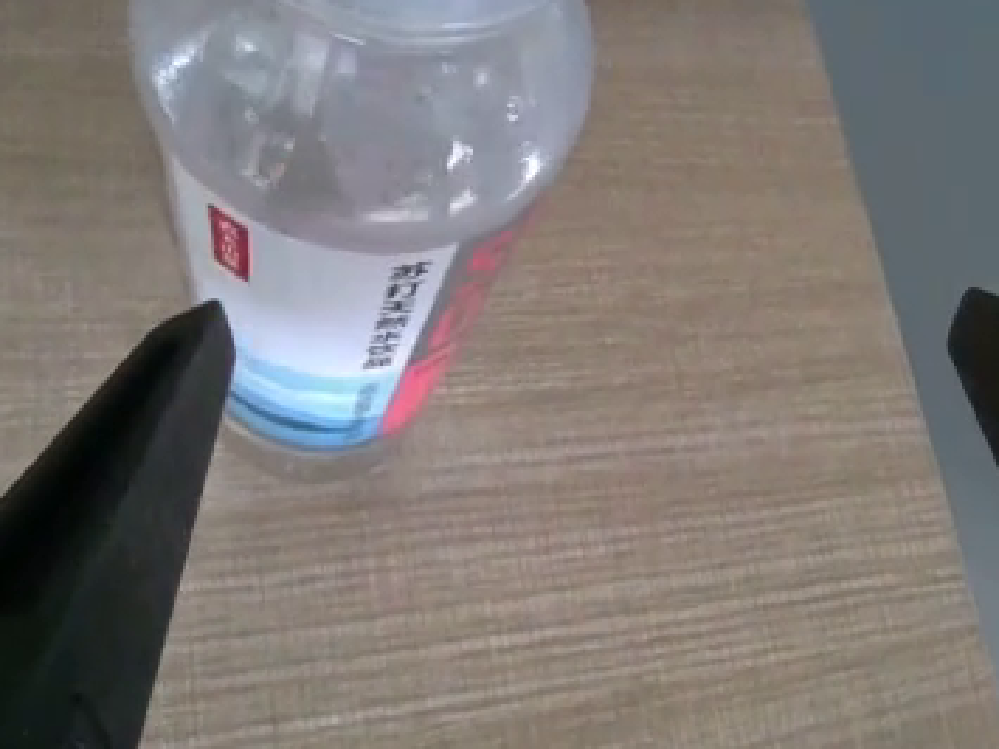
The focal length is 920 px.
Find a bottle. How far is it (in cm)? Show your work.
Location: (355, 206)
Opposite edges: (164, 160), (564, 160)
Apparent size = 564 - 164 = 400 px
Real size ≈ 4.7 cm
Distance from the camera = focal length · real size / apparent size = 920 · 4.7 / 400 = 10.8 cm
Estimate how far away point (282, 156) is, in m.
0.098
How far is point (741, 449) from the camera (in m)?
0.279
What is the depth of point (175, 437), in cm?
9.9
